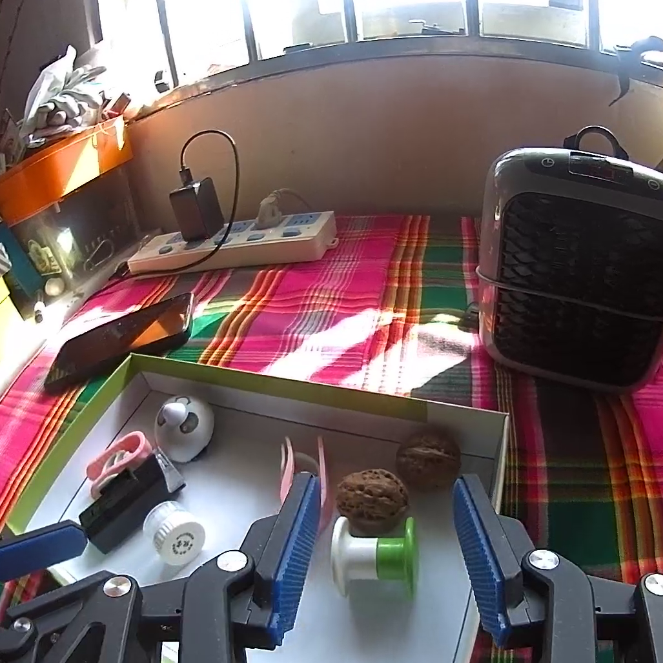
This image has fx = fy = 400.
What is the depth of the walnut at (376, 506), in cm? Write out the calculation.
Actual size ≈ 2.8 cm
Edges: (353, 473), (392, 528)
Apparent size = √((392 - 353)² + (528 - 473)²) = 67 px
Depth = focal length × actual size / apparent size = 400 × 2.8 / 67 = 16.7 cm
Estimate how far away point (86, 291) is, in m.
0.42
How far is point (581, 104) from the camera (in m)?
0.31
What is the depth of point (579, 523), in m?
0.16
